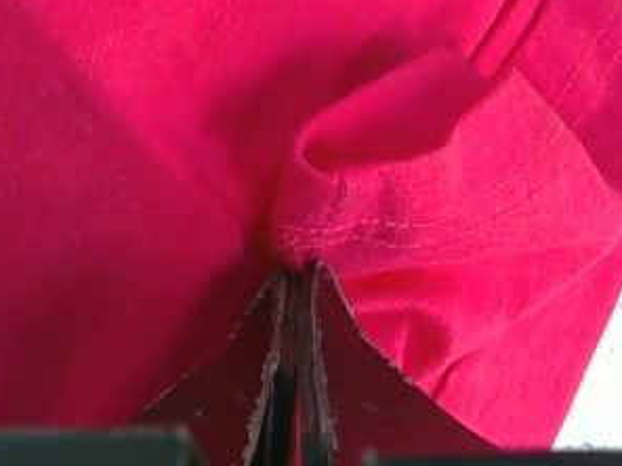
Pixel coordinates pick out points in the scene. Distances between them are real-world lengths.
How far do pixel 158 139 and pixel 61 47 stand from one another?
2.2 cm

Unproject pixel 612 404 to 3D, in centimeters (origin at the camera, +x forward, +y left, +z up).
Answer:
(29.0, -10.5, -5.9)

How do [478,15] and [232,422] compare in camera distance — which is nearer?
[232,422]

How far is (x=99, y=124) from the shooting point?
113 millimetres

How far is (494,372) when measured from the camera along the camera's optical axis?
216 mm

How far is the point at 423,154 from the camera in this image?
0.476 ft

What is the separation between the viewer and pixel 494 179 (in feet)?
0.527

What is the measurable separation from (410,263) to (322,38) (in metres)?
0.045

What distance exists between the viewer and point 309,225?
0.452 feet

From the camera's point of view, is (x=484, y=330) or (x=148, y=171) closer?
(x=148, y=171)

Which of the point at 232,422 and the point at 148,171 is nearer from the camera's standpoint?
the point at 232,422

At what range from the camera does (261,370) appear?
0.096 m

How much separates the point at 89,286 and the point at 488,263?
9.0 cm

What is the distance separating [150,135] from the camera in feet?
0.395

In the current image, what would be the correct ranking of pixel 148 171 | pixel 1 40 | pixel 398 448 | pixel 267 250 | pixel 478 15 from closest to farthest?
1. pixel 398 448
2. pixel 1 40
3. pixel 148 171
4. pixel 267 250
5. pixel 478 15

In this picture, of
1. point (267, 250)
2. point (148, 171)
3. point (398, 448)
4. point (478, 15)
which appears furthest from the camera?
point (478, 15)

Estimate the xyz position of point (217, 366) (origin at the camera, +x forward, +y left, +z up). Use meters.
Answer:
(0.098, 0.011, -0.016)

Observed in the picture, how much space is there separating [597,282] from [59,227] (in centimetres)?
18.4

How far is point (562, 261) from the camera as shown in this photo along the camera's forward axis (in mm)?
190

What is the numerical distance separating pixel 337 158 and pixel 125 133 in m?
0.040

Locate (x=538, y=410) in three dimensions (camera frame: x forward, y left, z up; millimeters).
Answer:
(236, -64, -50)

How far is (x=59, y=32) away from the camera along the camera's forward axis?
0.104m

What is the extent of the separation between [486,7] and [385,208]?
6.5 centimetres
